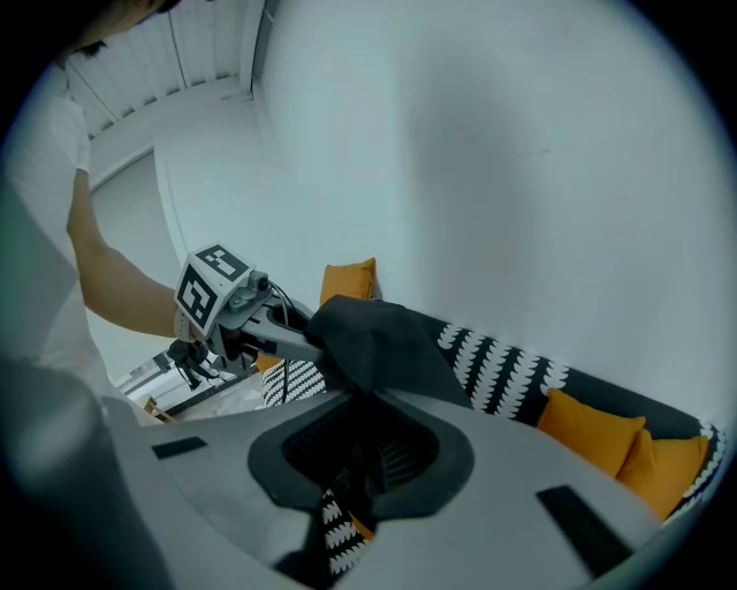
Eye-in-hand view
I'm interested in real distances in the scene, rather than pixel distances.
distance from pixel column 263, row 193 to pixel column 317, row 272	817 mm
pixel column 458, row 367–pixel column 521, row 264 distance	275 mm
3D dist pixel column 412, row 261 to pixel column 518, row 284	286 mm
farther one between pixel column 458, row 367 and pixel column 521, row 264	pixel column 458, row 367
estimated depth of pixel column 317, row 272	1335 mm
estimated depth of pixel column 263, row 193	1175 mm
pixel column 286, row 266 range from camera	1392 mm
